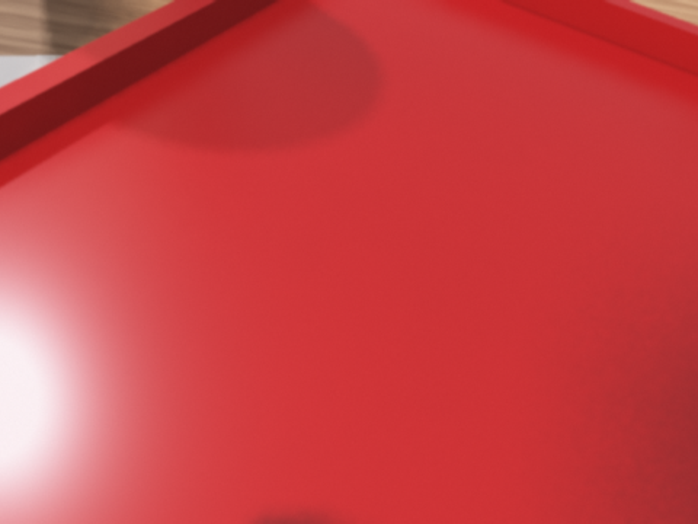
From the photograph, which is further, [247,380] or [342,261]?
[342,261]

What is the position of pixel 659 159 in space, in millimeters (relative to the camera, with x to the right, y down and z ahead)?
(74, -24, 204)

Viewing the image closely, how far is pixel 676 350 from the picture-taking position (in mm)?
156

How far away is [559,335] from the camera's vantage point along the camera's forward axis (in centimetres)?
15.3

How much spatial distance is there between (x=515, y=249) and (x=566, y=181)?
3.1 centimetres

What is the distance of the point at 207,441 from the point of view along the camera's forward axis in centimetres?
12.3

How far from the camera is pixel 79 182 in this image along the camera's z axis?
161 mm

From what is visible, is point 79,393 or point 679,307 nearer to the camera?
point 79,393

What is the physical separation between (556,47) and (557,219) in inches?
3.19

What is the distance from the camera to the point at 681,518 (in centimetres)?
12.8

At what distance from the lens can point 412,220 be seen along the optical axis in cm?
17.0

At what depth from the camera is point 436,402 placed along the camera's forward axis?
136mm

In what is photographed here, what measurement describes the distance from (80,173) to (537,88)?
0.119 m

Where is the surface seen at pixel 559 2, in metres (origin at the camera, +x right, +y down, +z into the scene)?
(0.062, -0.076, 0.251)

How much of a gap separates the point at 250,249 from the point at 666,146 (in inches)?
4.45

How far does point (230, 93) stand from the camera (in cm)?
19.3
